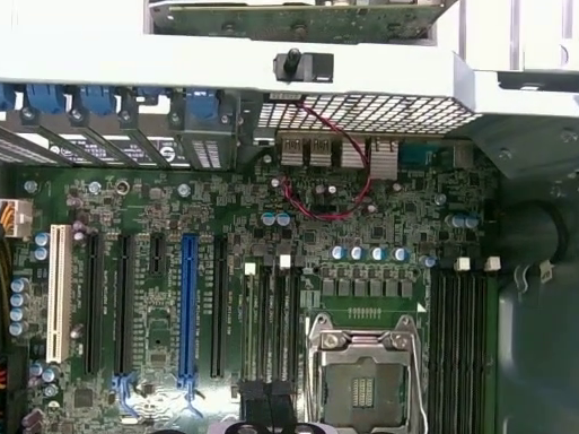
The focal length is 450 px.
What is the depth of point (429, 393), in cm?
29.5
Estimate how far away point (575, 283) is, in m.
0.24
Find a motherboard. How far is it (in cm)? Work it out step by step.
Pixel: (173, 288)
Opposite edges: (11, 324), (433, 300)
Size in the image = √((433 - 11)² + (324 - 300)²) = 423 px
Actual size ≈ 27.8 cm
Depth = focal length · actual size / size in the image = 450 · 27.8 / 423 = 29.6 cm
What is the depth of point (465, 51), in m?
0.31
